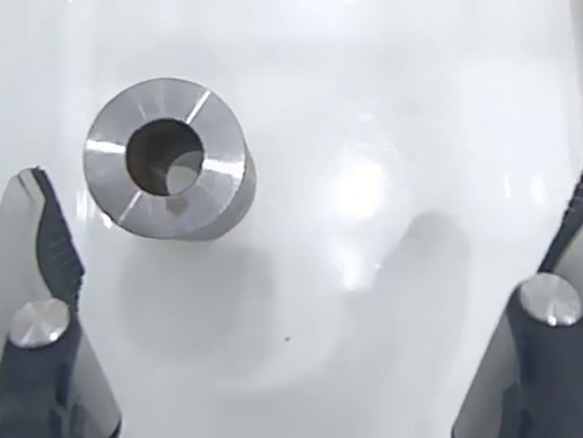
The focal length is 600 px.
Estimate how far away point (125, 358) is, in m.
0.181
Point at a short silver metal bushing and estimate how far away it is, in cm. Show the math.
Pixel: (168, 162)
Edges: (84, 159), (251, 159)
Apparent size = 251 − 84 = 167 px
Real size ≈ 3.9 cm
Depth = focal length × real size ÷ apparent size = 600 × 3.9 ÷ 167 = 14.0 cm
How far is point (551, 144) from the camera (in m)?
0.192
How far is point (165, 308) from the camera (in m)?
0.184
